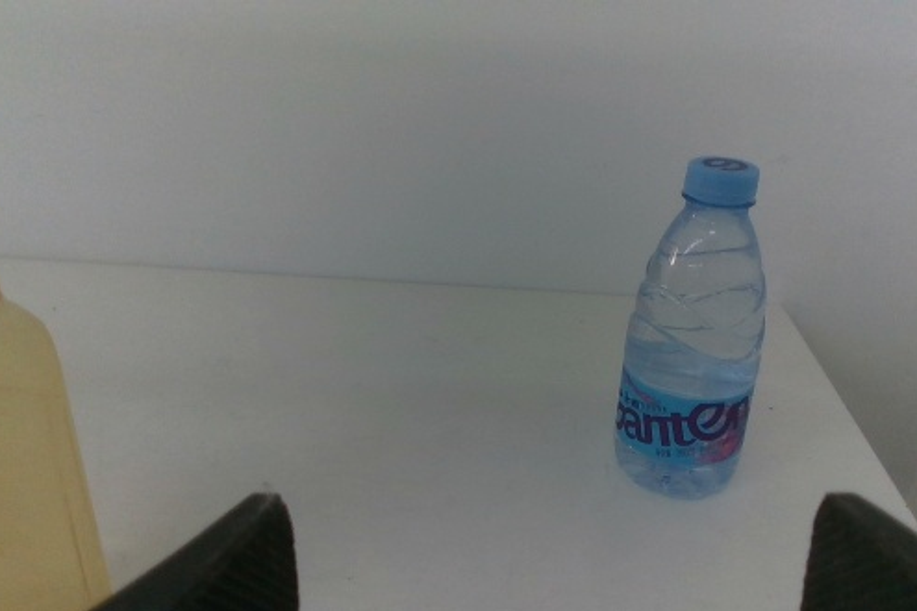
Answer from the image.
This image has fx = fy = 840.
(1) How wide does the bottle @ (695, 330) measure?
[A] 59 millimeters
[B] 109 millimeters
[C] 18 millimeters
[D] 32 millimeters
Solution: A
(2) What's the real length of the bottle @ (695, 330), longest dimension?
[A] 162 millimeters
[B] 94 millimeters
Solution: A
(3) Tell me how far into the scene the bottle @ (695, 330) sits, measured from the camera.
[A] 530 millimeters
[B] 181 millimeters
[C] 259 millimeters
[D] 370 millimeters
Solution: D
